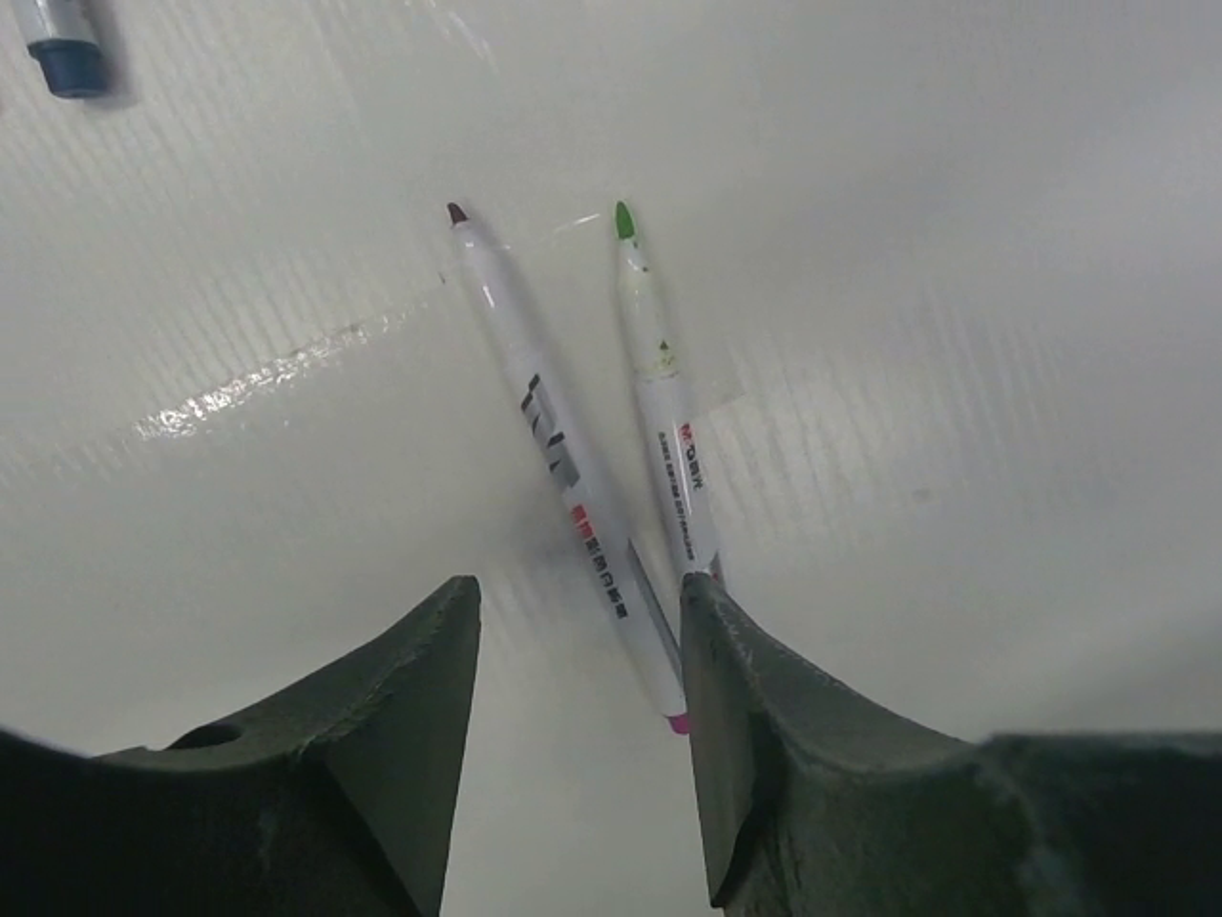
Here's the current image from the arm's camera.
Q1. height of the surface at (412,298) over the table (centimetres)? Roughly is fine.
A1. Its height is 0 cm.

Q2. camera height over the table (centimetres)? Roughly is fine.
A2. The camera is at 16 cm.

